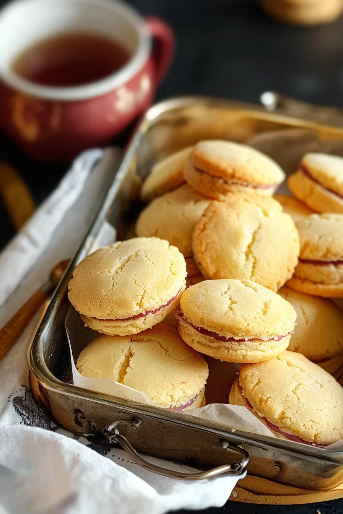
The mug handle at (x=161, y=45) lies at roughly 49.0 cm from the camera.
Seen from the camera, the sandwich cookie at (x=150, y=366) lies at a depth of 31.9 cm.
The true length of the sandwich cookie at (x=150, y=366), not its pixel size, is 5.4 cm.
